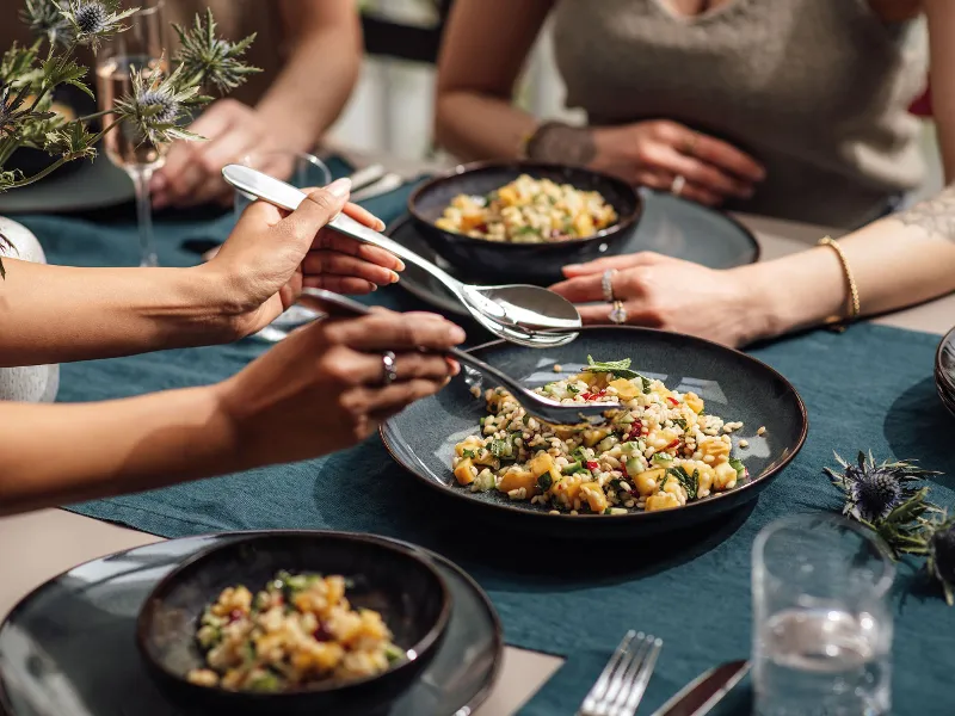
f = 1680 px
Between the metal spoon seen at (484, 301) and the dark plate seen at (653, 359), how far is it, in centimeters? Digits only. 12.0
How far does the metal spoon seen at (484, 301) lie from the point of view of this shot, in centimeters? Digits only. 113.1
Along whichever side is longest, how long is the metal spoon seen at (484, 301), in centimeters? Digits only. 25.6
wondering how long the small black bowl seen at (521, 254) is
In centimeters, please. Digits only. 16.6
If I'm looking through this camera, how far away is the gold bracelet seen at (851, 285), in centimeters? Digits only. 122.3
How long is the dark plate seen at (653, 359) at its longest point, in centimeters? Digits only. 26.9
